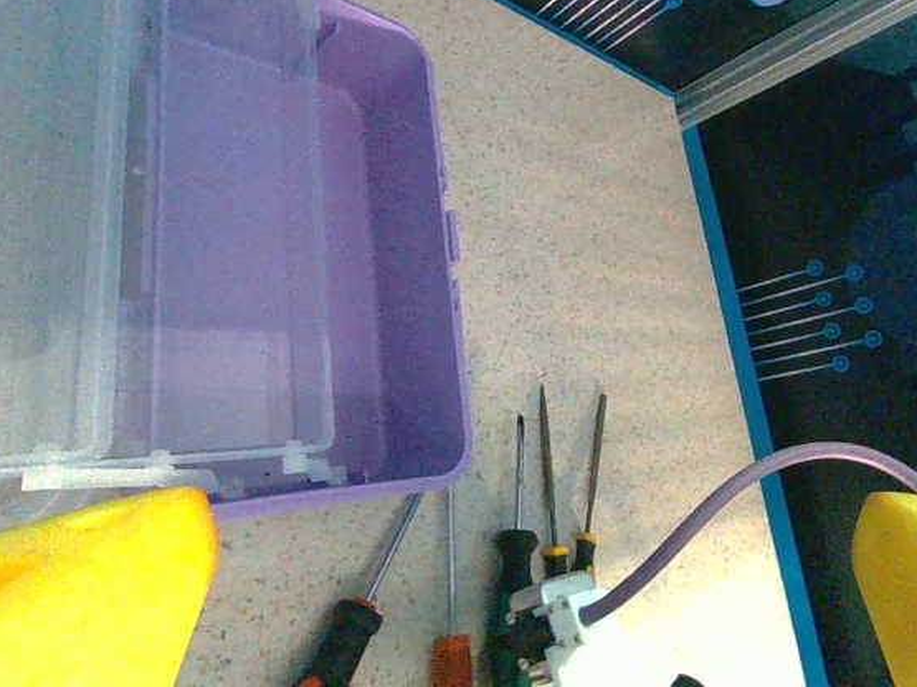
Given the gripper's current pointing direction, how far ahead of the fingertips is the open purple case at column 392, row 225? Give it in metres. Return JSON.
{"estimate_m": 0.302}

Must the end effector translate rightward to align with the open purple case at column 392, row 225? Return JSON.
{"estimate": false}

